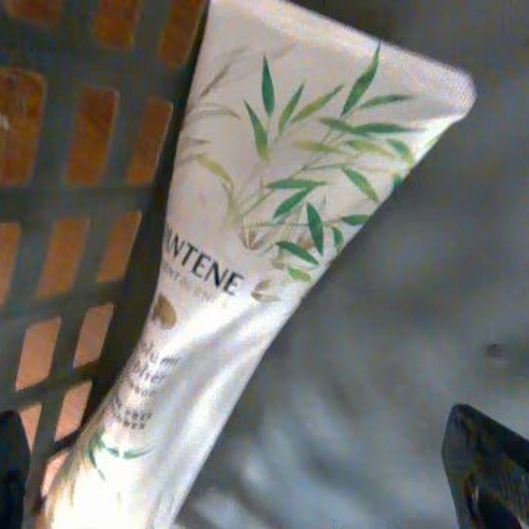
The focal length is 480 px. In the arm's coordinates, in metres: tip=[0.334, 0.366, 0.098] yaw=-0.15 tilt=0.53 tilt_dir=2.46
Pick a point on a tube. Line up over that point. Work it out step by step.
Tube: at (321, 109)
Going straight down, the gripper lands at: (332, 331)
Gap right in the image ≈ 0.004 m
Gap up in the image ≈ 0.065 m
Image right, in the arm's axes = (cos(yaw), sin(yaw)) = (cos(-0.15), sin(-0.15)) = (0.989, -0.149)
Image up, in the arm's axes = (-sin(yaw), cos(yaw)) = (0.149, 0.989)
Move = gap right × image right + gap up × image up = 0.004 × (0.989, -0.149) + 0.065 × (0.149, 0.989) = (0.014, 0.064) m
Target = tip + move = (0.334, 0.366) + (0.014, 0.064) = (0.348, 0.430) m
Distance to move = √(0.014² + 0.064²) = 0.066 m
Lined up to begin with (within 0.02 m)? 0.066 ≥ 0.02, so no
